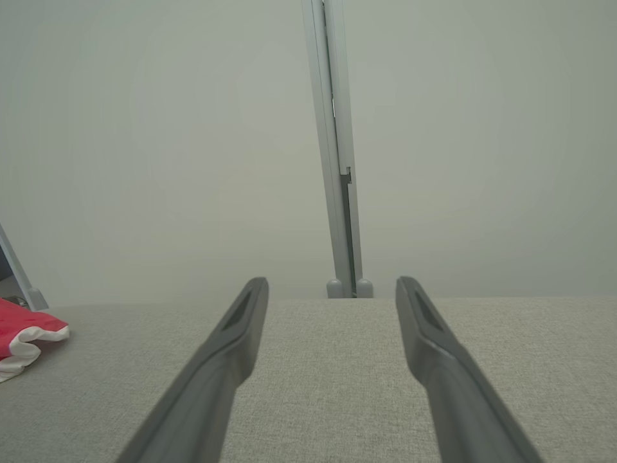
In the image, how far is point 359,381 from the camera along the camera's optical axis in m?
0.271

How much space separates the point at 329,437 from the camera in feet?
0.725

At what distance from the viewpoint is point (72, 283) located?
0.947 meters

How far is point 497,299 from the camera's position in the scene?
378 mm

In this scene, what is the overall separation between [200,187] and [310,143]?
28.1cm

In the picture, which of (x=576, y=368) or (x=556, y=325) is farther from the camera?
(x=556, y=325)

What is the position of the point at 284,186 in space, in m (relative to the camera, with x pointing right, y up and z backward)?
(-0.052, 0.098, -0.714)

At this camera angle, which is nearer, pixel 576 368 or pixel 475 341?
pixel 576 368

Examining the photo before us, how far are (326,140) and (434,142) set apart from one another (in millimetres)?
212

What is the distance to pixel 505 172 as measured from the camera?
59.2 cm

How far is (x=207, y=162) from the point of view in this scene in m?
0.739

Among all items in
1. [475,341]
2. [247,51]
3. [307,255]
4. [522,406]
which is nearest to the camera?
[522,406]

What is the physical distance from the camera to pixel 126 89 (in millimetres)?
733

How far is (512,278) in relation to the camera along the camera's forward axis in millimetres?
644

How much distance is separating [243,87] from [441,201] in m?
0.466

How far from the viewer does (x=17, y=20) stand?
0.736 m

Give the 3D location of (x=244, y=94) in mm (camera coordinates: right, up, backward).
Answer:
(-130, 280, -679)

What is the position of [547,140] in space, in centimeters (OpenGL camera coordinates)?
(43.6, 16.7, -55.8)

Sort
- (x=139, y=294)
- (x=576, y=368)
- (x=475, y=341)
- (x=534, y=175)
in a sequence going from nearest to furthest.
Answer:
(x=576, y=368), (x=475, y=341), (x=534, y=175), (x=139, y=294)

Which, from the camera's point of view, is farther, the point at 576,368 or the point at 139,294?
the point at 139,294

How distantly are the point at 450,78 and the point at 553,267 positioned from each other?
430 millimetres

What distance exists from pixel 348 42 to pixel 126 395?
64.0cm

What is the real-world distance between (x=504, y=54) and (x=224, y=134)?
1.814 ft
